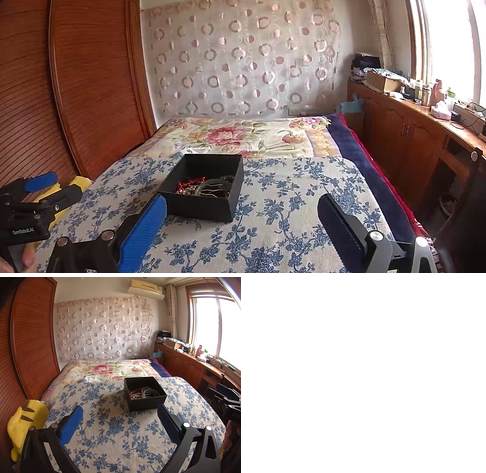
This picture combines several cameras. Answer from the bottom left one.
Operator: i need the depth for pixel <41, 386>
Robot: Depth: 72.3 cm.
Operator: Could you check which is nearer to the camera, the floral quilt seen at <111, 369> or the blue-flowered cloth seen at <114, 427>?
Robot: The blue-flowered cloth, I think.
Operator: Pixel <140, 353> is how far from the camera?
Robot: 220.8 cm from the camera.
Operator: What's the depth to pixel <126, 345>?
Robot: Close to 209.2 cm.
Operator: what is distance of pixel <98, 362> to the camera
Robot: The camera is 141.2 cm from pixel <98, 362>.
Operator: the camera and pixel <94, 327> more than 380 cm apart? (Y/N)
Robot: N
